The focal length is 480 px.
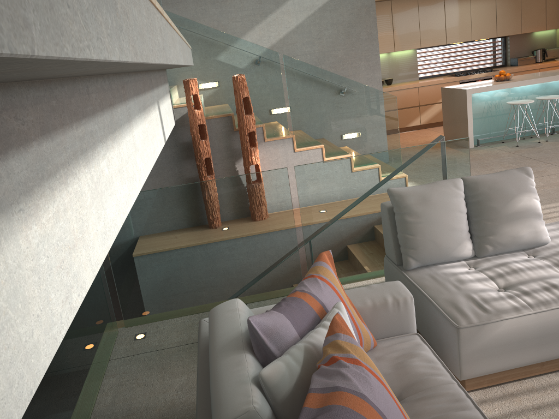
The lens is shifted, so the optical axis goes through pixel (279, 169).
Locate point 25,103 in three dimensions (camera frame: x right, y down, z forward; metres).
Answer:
(-0.58, -0.15, 1.09)

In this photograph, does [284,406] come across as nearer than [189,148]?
Yes

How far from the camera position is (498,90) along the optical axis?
741 cm

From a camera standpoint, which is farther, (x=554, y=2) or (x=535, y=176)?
(x=554, y=2)

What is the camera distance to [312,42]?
668cm

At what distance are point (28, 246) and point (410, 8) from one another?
917 centimetres

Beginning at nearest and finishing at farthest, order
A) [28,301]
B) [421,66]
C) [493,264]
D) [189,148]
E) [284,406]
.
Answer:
1. [28,301]
2. [284,406]
3. [493,264]
4. [189,148]
5. [421,66]

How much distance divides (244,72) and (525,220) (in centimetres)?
334

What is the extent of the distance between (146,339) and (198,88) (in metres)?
2.86

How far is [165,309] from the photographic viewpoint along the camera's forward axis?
3.51 m

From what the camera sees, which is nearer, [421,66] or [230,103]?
[230,103]

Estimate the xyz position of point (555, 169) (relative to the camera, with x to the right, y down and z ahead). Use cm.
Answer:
(330, 0, 576)

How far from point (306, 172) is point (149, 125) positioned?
113cm

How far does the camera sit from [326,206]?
11.6ft

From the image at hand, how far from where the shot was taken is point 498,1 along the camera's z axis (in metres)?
9.29

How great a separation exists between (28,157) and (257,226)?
2.49 metres

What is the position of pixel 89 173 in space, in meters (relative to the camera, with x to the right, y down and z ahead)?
(-0.60, 0.01, 1.52)

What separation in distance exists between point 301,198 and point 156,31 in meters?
2.26

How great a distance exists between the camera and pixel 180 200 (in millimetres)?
3358

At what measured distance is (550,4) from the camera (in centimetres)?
945

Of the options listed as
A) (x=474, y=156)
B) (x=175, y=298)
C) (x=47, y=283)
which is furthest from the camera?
(x=474, y=156)

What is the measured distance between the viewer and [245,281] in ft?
11.7

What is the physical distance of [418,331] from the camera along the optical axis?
2.92m
